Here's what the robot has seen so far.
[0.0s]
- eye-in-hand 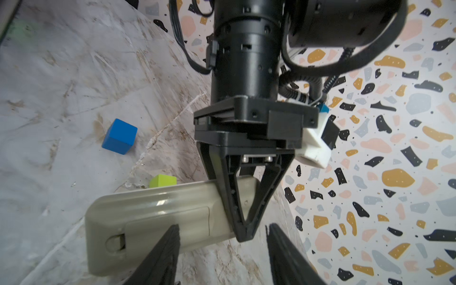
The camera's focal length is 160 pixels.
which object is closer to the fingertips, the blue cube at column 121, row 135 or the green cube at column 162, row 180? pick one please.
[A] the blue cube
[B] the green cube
B
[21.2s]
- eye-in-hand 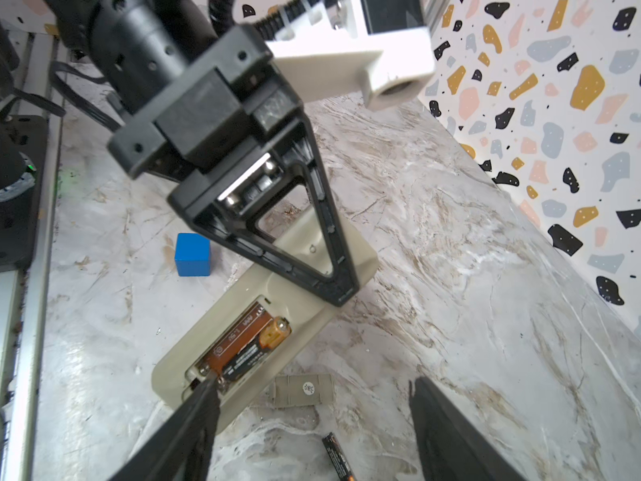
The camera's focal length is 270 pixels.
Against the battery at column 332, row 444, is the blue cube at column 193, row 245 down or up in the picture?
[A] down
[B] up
B
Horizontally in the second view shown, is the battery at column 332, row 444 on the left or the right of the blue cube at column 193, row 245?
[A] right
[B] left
A
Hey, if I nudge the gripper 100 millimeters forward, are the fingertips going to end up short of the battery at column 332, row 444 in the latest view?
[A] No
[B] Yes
A
